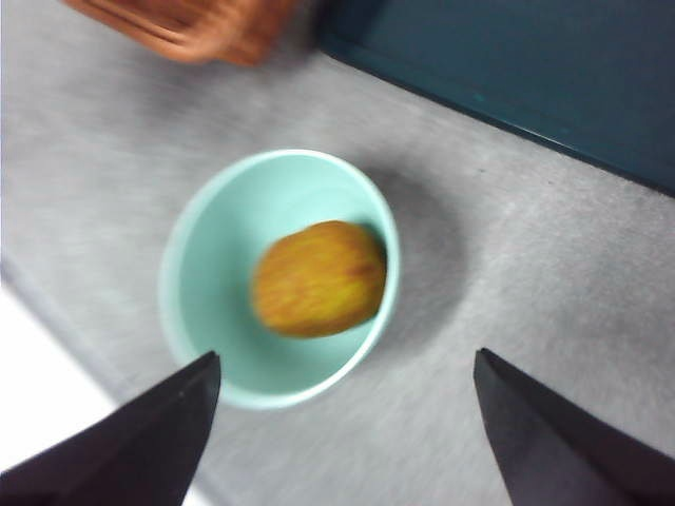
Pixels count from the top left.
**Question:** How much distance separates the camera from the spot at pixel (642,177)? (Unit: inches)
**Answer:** 8.8 inches

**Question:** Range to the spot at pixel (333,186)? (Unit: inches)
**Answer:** 9.6 inches

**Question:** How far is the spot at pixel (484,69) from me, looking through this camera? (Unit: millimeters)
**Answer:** 263 millimeters

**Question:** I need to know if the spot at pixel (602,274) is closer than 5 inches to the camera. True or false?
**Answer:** false

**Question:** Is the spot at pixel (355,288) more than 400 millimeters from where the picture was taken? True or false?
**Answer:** false

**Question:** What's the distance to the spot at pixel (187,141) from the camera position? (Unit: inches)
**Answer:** 13.1 inches

